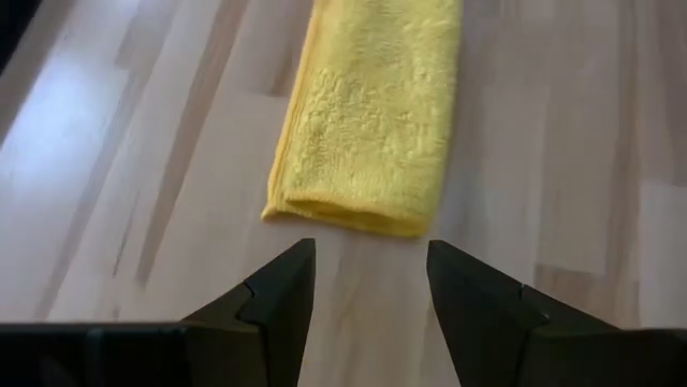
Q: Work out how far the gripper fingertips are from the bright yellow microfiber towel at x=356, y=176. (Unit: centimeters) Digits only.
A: 4.2
